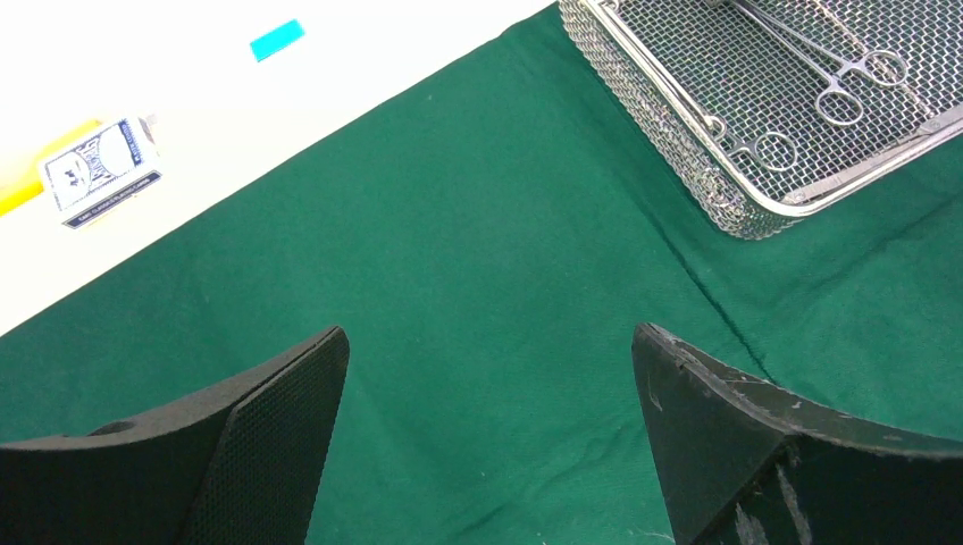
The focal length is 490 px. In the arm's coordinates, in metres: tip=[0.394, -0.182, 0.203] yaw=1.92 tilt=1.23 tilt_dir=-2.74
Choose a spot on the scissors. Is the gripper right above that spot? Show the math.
Scissors: pixel (770, 23)
Spot straight below the gripper: (530, 399)
Gap right in the image ≈ 0.190 m
Gap up in the image ≈ 0.274 m
Image right, in the arm's axes = (cos(yaw), sin(yaw)) = (cos(1.92), sin(1.92)) = (-0.342, 0.940)
Image up, in the arm's axes = (-sin(yaw), cos(yaw)) = (-0.940, -0.342)
Move = gap right × image right + gap up × image up = 0.190 × (-0.342, 0.940) + 0.274 × (-0.940, -0.342) = (-0.323, 0.085) m
Goal = tip + move = (0.394, -0.182) + (-0.323, 0.085) = (0.071, -0.097) m
Distance to move = √((-0.323)² + 0.085²) = 0.334 m
Lined up (within 0.02 m)? 0.334 ≥ 0.02, so no
